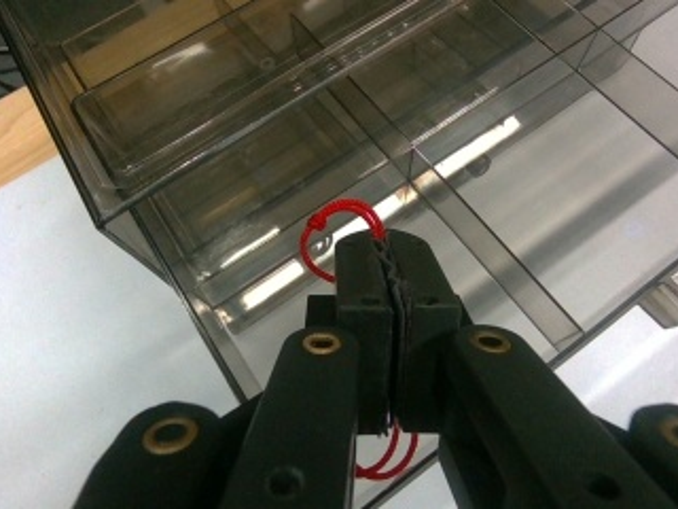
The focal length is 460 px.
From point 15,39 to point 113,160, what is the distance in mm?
65

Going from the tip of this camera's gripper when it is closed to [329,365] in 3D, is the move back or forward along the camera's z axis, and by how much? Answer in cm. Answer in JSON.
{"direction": "back", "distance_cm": 4.5}

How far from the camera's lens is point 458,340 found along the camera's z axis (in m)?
0.075

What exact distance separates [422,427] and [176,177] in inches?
3.26

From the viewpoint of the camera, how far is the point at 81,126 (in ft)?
0.413

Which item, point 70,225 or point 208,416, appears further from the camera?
point 70,225

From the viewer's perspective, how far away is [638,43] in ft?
0.808

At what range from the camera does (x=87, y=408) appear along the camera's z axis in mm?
198

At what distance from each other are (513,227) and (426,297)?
0.146 m

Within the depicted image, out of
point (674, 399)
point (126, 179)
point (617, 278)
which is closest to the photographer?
point (126, 179)

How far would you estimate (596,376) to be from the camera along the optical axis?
182 millimetres

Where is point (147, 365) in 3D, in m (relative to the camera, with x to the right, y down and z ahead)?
(-0.085, 0.050, 0.203)

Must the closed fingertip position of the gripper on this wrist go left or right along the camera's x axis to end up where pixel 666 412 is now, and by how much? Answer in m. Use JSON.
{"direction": "right", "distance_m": 0.035}

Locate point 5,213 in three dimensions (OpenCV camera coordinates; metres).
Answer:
(-0.181, -0.022, 0.246)

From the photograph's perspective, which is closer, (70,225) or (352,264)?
(352,264)

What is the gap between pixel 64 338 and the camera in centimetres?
21.3

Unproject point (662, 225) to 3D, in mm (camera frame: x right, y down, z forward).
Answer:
(144, -13, 204)

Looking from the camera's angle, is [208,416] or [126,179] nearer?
[208,416]

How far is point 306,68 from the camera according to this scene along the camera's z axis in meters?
0.128

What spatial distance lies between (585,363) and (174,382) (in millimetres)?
171

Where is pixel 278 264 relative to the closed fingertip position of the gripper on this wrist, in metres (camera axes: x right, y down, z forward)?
(-0.031, -0.004, 0.061)

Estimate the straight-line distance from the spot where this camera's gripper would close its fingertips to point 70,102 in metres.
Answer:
0.102

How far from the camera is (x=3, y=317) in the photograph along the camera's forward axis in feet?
0.724

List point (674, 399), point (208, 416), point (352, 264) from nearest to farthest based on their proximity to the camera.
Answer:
point (208, 416) → point (352, 264) → point (674, 399)

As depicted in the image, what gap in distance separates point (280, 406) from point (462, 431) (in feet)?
0.101

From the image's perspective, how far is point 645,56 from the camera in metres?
0.243
